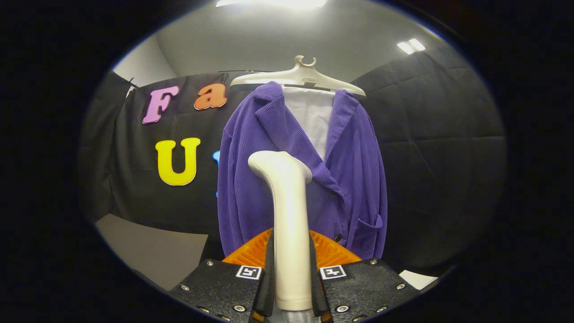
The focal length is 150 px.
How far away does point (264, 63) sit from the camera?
1.73 metres

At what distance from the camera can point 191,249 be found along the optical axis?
0.755 feet

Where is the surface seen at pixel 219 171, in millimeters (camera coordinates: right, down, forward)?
(-146, 10, 276)

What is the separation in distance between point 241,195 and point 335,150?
0.21 metres

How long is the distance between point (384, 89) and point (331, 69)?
168.7 centimetres

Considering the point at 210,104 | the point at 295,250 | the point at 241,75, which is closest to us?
the point at 295,250

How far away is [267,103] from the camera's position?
0.27 meters

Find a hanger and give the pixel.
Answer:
(298, 76)

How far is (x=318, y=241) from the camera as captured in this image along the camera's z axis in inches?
4.31

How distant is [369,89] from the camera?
0.73 metres

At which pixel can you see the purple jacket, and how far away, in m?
[354,179], 0.288 m

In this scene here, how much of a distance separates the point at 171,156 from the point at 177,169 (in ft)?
0.32

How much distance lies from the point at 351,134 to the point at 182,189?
86.1 cm

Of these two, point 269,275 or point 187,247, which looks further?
point 187,247

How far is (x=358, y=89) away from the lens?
367mm

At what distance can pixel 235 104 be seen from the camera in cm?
80.1

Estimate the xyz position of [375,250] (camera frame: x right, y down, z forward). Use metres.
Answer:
(0.267, 0.300, 0.333)

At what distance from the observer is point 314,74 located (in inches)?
12.57

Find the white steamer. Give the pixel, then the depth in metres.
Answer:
[289, 216], 0.121 metres

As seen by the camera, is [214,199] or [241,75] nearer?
[214,199]
